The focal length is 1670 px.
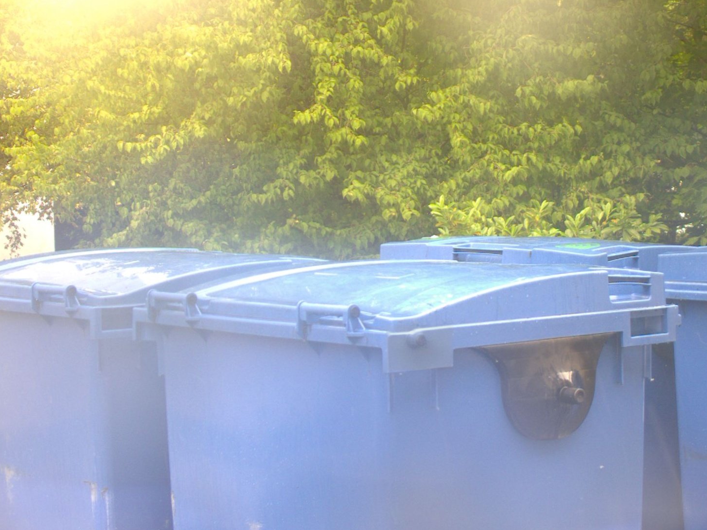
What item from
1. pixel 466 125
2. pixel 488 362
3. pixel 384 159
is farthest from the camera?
pixel 384 159

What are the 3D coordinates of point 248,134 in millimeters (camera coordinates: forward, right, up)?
(10477, -660, 812)

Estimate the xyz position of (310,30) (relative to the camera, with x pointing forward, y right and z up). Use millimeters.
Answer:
(9865, -256, 1375)

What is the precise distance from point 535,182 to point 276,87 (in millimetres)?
1755

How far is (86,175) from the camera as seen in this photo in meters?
12.3

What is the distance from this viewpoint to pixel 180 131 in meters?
10.5

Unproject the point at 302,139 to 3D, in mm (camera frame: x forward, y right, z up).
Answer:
(10166, -308, 758)

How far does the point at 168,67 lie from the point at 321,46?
979mm

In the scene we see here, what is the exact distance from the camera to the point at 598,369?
416cm

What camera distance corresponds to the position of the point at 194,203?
10.9 meters

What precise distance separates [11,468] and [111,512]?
452 millimetres

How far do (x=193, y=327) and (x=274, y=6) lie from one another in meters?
5.00

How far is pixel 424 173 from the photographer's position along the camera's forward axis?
985cm

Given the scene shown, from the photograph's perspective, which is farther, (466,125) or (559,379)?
(466,125)

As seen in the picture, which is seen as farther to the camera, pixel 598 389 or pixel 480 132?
pixel 480 132

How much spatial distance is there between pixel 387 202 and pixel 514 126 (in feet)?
2.73

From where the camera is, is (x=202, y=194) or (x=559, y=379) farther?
(x=202, y=194)

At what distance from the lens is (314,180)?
33.6 ft

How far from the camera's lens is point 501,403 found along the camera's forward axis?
407cm

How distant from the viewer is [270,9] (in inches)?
361

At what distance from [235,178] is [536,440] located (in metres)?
7.00

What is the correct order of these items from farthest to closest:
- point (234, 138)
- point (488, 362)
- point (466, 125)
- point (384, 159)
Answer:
1. point (234, 138)
2. point (384, 159)
3. point (466, 125)
4. point (488, 362)

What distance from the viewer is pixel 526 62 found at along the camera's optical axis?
30.8ft
